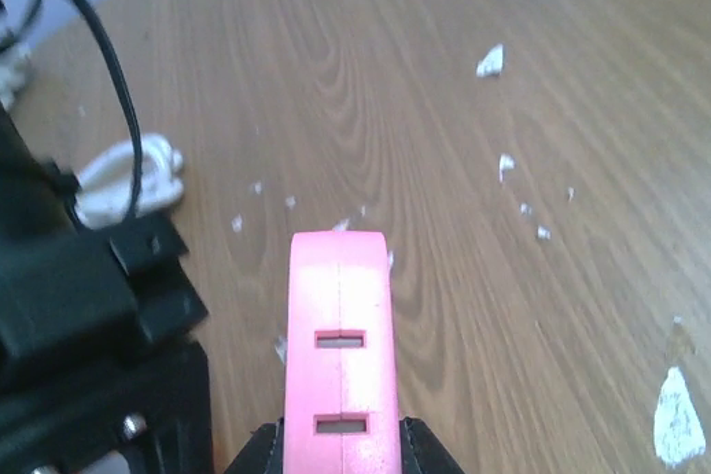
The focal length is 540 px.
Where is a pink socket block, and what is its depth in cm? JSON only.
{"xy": [341, 340], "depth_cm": 8.2}
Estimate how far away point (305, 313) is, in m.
0.082
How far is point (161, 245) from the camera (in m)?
0.123
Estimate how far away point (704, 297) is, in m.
0.173
